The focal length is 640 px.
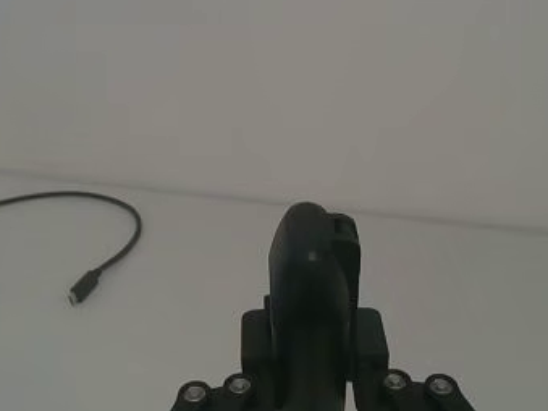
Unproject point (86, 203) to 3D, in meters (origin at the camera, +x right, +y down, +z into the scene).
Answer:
(-0.185, -0.002, 0.632)

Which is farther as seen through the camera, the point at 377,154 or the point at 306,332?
the point at 377,154

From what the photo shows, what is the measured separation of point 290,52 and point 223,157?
13.2cm

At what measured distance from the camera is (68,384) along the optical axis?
0.430 metres

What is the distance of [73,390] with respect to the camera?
0.425m

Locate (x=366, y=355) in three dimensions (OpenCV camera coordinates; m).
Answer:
(0.023, 0.037, 0.157)

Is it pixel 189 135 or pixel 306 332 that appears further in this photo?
pixel 189 135

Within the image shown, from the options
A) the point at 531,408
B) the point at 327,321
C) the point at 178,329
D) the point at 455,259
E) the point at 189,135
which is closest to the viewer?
the point at 327,321

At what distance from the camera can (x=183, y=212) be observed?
24.57 inches

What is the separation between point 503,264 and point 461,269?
4.1cm

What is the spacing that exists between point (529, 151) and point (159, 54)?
14.07 inches

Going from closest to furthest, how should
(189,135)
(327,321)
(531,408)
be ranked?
(327,321) → (531,408) → (189,135)

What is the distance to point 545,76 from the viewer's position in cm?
54.1

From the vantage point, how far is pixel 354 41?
1.839 ft

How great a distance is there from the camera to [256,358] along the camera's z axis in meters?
0.157

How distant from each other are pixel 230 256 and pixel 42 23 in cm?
29.4

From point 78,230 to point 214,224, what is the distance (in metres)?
0.125

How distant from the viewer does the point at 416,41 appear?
549 mm

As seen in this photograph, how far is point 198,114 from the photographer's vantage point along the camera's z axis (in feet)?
2.064

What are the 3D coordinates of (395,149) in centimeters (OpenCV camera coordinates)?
(11.6, -5.4, 60.7)

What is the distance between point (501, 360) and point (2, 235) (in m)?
0.439

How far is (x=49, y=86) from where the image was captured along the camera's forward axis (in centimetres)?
65.1
